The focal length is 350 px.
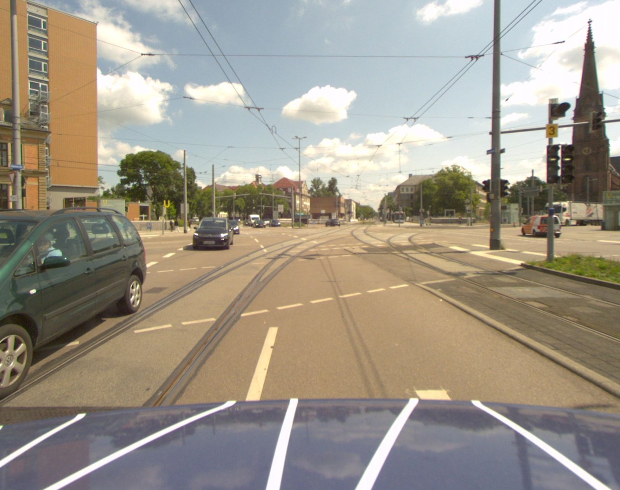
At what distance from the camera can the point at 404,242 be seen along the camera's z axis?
25.4m

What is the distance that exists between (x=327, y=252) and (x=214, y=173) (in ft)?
147

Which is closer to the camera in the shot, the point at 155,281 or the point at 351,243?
the point at 155,281

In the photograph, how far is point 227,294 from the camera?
7.89 meters

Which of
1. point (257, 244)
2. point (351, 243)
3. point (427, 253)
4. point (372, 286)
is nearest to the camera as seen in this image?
point (372, 286)

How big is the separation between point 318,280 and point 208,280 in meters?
3.12

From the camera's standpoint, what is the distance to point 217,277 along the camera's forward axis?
1035 centimetres

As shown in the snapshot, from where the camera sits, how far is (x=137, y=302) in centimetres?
611

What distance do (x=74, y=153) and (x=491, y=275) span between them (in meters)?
70.7

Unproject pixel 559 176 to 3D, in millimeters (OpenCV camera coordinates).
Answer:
(6766, -1901, 9886)

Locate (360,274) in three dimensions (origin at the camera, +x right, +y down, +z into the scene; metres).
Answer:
(1.49, 0.86, 10.88)

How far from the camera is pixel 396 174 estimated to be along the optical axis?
31.1m

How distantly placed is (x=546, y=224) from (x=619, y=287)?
929 inches

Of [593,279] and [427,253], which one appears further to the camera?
[427,253]

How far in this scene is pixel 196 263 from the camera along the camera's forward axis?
1350 cm

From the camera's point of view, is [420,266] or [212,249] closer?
[420,266]

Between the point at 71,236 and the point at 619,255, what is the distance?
2103 cm

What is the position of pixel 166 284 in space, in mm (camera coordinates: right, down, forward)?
(-3798, 1022, 9305)

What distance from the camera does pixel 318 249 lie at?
65.3 feet

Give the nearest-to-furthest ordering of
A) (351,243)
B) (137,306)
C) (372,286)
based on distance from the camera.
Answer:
(137,306) < (372,286) < (351,243)

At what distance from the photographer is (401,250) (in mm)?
19289

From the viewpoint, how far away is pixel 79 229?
4664 mm

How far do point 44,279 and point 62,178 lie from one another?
69.6m
